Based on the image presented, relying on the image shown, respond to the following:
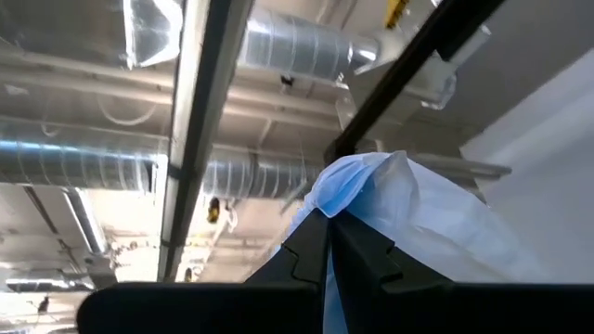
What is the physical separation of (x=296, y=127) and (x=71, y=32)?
185.8 cm

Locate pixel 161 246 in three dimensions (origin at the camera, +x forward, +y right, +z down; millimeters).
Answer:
(2902, -1329, 745)

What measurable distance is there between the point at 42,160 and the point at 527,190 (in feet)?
15.429

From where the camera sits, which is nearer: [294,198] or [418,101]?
[418,101]

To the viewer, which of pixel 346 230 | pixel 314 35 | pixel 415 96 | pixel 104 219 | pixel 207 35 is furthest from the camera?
pixel 104 219

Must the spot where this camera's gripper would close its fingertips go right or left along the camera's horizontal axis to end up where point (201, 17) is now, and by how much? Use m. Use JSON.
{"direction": "left", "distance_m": 0.337}

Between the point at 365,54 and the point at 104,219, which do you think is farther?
the point at 104,219

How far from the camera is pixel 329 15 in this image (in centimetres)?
206.2

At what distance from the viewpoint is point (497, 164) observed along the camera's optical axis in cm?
375.0

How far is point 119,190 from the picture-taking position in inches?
98.23

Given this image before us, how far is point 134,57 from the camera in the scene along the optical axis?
141.5 cm

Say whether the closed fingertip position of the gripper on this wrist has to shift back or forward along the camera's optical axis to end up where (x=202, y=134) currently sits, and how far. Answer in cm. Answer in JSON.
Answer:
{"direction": "forward", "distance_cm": 142.0}

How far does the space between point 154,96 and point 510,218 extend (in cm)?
409.3

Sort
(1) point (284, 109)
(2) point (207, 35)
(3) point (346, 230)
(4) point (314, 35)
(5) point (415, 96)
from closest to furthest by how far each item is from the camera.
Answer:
(3) point (346, 230) → (2) point (207, 35) → (4) point (314, 35) → (5) point (415, 96) → (1) point (284, 109)

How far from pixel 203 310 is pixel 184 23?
1.206 m

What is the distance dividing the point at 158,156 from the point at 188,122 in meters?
1.105

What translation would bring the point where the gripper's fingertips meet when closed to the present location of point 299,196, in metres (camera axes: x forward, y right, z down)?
(2.921, -0.007, 0.249)

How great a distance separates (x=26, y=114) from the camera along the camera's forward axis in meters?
2.104

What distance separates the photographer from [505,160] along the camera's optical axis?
3.661 meters

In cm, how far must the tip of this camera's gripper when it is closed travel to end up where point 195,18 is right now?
110.8

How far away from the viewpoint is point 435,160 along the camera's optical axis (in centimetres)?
335.4

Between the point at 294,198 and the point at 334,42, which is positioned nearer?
the point at 334,42

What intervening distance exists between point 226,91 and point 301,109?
1367 mm

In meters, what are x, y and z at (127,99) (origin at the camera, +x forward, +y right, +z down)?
(2.114, -1.214, -0.495)

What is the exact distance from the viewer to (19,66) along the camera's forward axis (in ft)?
6.002

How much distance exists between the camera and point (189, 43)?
3.597 feet

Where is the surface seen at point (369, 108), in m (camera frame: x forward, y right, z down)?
(0.569, 0.134, -0.116)
